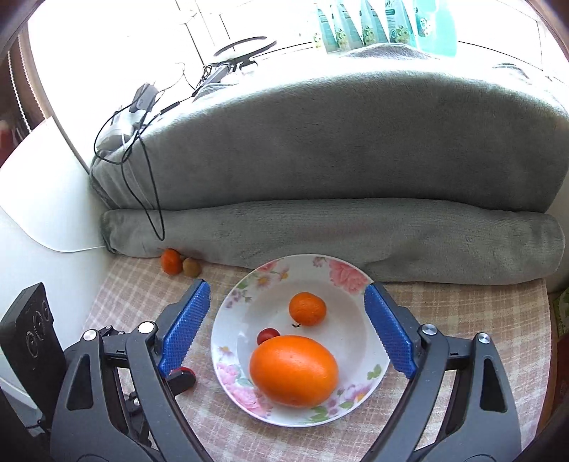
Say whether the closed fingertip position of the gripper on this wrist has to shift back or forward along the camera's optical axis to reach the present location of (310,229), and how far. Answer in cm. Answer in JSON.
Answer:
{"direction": "forward", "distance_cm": 10.3}

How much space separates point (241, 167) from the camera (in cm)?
23.3

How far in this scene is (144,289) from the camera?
1.065 ft

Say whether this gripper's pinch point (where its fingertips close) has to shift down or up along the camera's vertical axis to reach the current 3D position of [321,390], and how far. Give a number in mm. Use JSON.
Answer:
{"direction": "down", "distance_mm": 86}

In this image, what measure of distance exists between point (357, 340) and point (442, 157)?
0.184 metres

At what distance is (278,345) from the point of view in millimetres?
154

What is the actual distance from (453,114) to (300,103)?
5.06 inches

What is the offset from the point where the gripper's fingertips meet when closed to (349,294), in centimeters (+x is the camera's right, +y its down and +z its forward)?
(6.3, 3.3, 7.7)

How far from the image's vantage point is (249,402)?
0.490 feet

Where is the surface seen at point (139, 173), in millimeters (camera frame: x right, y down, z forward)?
(-238, -83, 293)

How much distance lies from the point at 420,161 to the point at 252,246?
0.671 ft

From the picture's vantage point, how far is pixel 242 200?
0.899ft

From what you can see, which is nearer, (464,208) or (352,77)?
(352,77)

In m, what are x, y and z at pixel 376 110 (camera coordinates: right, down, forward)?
(0.071, -0.089, 0.145)

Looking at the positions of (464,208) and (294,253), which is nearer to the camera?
(464,208)

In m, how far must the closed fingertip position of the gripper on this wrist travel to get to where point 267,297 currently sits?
0.119

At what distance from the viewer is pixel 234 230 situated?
0.862 ft

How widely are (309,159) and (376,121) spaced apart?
2.89 inches

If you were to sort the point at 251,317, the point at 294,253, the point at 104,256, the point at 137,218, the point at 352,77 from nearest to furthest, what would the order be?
the point at 352,77
the point at 251,317
the point at 294,253
the point at 137,218
the point at 104,256

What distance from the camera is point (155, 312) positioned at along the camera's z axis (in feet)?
0.931

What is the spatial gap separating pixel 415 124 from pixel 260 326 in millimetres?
248

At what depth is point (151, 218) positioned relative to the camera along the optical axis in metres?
0.343

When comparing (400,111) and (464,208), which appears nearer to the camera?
(400,111)

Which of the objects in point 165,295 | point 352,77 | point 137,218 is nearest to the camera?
point 352,77

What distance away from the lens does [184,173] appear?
0.264 metres

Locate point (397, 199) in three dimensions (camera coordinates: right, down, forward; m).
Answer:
(0.110, -0.025, 0.195)

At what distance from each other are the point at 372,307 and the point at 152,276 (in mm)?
380
